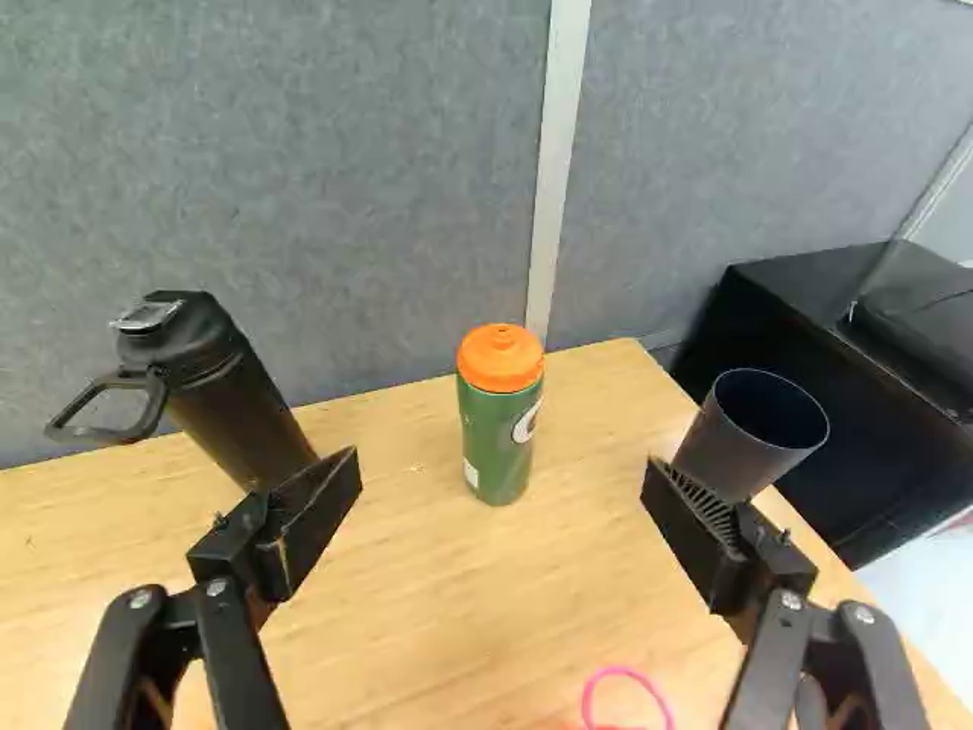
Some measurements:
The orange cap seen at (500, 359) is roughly seven centimetres across.
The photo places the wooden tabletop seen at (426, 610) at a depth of thirty-three centimetres.
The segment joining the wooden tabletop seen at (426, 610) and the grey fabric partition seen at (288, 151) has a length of forty-five centimetres.
